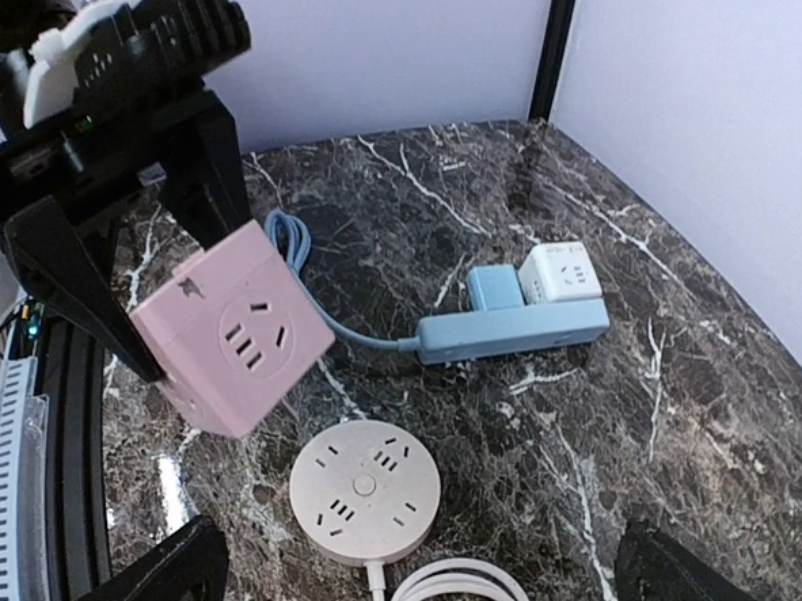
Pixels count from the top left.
**If a robot mixed up left and right and fetched what it thought was the right one of the cube at (231,327) and the blue adapter at (491,286) in this image, which would it bring, the blue adapter at (491,286) or the cube at (231,327)?**
the cube

**Suppose a sound pulse were emitted from the camera. Which would it hit sooner, the blue adapter at (491,286) or the cube at (231,327)?**
the cube

**If the blue adapter at (491,286) and the cube at (231,327) exchange spots in this image, where does the blue adapter at (491,286) sit relative to the cube at (231,327), left or right?**
left

**Which side of the white adapter at (563,270), right or left from the camera's view, can a gripper come in from sideways with no risk of bumping the round socket?**
right

**Cropping in from just one edge, from which edge, top or bottom, would the cube at (231,327) survive longer than the round socket?**
bottom

**If a sensor reports each object's distance from the lens in meters, which reading would be higher, the round socket or the cube at (231,327)?**
the round socket

